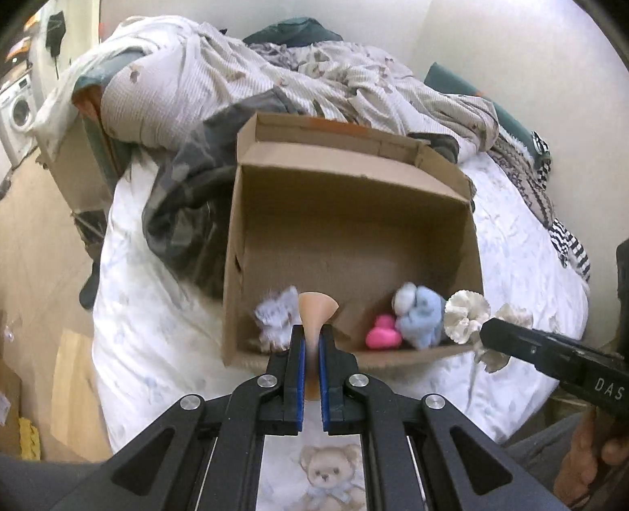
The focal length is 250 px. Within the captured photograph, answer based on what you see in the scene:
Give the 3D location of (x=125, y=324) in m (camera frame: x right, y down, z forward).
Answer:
(-0.238, 0.084, 0.238)

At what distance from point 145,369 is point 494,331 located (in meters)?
0.332

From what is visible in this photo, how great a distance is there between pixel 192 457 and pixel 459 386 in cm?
37.1

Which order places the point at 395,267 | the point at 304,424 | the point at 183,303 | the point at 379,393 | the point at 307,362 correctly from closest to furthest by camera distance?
the point at 379,393
the point at 307,362
the point at 304,424
the point at 183,303
the point at 395,267

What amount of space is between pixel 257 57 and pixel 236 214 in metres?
0.733

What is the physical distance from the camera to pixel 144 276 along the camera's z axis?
27.8 cm

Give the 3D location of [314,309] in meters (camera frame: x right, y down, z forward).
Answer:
(0.000, 0.027, 0.121)

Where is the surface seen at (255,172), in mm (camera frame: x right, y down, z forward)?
(-59, -83, 235)

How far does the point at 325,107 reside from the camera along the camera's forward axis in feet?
1.570

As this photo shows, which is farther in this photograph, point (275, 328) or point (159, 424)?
point (275, 328)

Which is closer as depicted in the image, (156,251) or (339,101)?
(156,251)

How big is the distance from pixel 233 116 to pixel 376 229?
0.295 m

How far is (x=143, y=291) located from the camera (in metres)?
0.267

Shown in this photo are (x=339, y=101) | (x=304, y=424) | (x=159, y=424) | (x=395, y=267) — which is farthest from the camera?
(x=339, y=101)

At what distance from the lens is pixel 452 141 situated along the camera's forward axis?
1.123 ft

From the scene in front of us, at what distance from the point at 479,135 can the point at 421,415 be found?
1.015 metres

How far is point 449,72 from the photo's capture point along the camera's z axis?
1.019 metres

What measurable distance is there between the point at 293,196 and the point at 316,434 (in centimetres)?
27.3

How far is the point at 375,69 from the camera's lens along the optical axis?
773 millimetres

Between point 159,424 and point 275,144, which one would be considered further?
point 275,144

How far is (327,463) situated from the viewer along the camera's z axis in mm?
205

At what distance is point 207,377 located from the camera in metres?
0.233

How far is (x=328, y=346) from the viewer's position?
9.9cm
